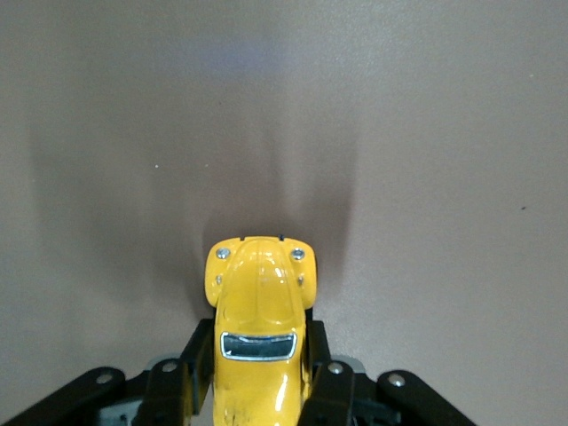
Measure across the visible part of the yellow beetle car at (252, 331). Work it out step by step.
Actual span ≈ 3.5 cm
Endpoints: (215, 331), (305, 331)
Span in pixels = 305 − 215 = 90 px
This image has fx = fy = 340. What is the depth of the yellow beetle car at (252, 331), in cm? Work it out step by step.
Depth = focal length × actual span / span in pixels = 340 × 3.5 / 90 = 13.2 cm
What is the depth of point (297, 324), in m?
0.132
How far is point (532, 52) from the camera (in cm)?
14.4
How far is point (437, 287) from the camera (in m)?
0.162
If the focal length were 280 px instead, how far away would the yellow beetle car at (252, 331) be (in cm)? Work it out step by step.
Depth = focal length × actual span / span in pixels = 280 × 3.5 / 90 = 10.9 cm
